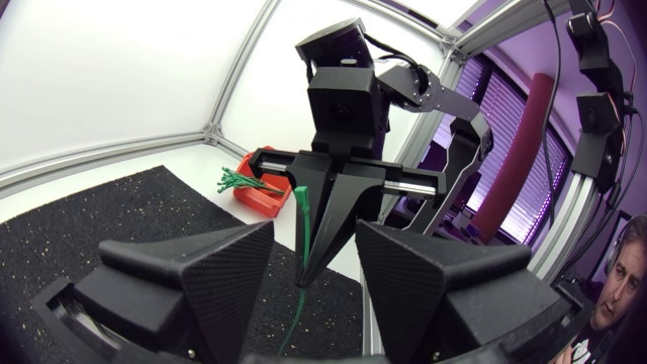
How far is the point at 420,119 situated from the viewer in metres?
0.735

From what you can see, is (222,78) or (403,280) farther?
(222,78)

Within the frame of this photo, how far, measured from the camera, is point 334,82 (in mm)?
141

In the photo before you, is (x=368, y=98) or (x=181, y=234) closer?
(x=368, y=98)

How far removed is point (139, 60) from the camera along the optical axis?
0.397 meters

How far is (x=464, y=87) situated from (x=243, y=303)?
9.611 feet

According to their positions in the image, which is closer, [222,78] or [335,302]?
[335,302]

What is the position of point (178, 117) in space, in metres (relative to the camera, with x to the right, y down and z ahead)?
(-0.461, -0.160, 0.671)

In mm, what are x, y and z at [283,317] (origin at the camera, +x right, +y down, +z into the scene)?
(-49, 244, 305)

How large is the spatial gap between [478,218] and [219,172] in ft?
7.868

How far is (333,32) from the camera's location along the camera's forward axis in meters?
0.170

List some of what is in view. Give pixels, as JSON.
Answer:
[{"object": "cable tie", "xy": [306, 200]}]

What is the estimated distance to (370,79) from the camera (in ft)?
0.453

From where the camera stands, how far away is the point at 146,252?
3.4 cm

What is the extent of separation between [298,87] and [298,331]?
0.757m

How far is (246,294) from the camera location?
64 millimetres

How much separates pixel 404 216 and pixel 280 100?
98.0cm

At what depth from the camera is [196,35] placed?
54.3 cm
